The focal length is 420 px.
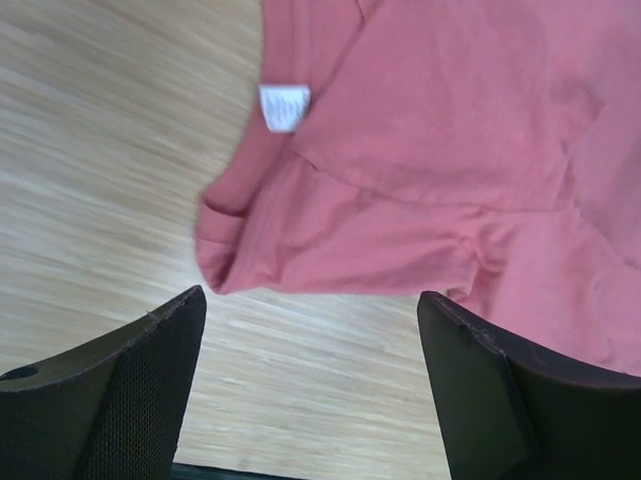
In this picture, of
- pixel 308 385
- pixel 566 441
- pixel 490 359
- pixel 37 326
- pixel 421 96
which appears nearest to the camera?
pixel 566 441

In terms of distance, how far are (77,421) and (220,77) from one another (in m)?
0.220

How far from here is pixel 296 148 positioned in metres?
0.270

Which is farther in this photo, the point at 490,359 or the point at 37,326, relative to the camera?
the point at 37,326

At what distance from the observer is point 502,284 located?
1.155 ft

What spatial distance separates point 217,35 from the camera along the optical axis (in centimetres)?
24.1

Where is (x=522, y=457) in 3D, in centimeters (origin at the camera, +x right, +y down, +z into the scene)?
(3.7, 4.0, 7.5)

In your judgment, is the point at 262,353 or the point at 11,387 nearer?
the point at 11,387

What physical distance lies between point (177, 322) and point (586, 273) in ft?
1.276

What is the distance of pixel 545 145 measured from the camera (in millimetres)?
328

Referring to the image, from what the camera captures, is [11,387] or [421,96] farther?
[421,96]

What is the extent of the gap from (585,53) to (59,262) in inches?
15.77

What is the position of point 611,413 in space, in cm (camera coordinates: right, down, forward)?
(3.7, 2.2, 5.2)

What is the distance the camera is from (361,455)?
35.7cm

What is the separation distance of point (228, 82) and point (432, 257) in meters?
0.195

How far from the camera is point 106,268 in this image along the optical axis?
0.836ft

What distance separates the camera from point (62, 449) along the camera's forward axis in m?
0.064

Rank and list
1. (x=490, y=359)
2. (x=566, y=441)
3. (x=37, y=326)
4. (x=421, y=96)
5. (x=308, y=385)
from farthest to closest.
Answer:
(x=308, y=385) → (x=421, y=96) → (x=37, y=326) → (x=490, y=359) → (x=566, y=441)

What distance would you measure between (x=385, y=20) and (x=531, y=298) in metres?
0.263

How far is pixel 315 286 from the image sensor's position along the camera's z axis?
0.299 m

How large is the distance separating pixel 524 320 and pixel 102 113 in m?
0.367

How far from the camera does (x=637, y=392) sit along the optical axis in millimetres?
48

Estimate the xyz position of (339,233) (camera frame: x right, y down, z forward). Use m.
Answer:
(0.014, -0.004, 0.295)
